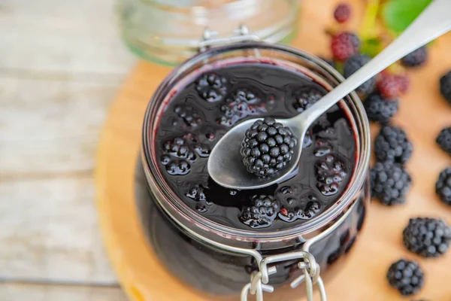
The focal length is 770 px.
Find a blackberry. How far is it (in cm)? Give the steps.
Pixel: (267, 147)
Edges: (252, 173), (281, 123)
Span in pixels = √((281 - 252)² + (173 - 123)²) = 58 px
True span ≈ 2.2 cm
Distance = focal length · true span / span in pixels = 770 · 2.2 / 58 = 29.2 cm
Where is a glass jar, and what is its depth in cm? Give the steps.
Pixel: (237, 247)
Edges: (234, 292), (277, 46)
Span in pixels = √((277 - 234)² + (292 - 46)²) = 250 px
True span ≈ 10.1 cm
Distance = focal length · true span / span in pixels = 770 · 10.1 / 250 = 31.1 cm
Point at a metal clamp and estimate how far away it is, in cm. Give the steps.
Pixel: (219, 41)
Edges: (199, 42), (257, 35)
Span in pixels = √((257 - 199)² + (42 - 35)²) = 58 px
True span ≈ 2.7 cm
Distance = focal length · true span / span in pixels = 770 · 2.7 / 58 = 35.8 cm
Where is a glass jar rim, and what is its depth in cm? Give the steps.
Pixel: (229, 231)
Edges: (141, 152), (369, 159)
Span in pixels = √((369 - 141)² + (159 - 152)²) = 228 px
True span ≈ 8.8 cm
Distance = focal length · true span / span in pixels = 770 · 8.8 / 228 = 29.7 cm
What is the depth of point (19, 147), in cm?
44.4
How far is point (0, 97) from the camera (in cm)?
46.2
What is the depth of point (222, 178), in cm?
30.7
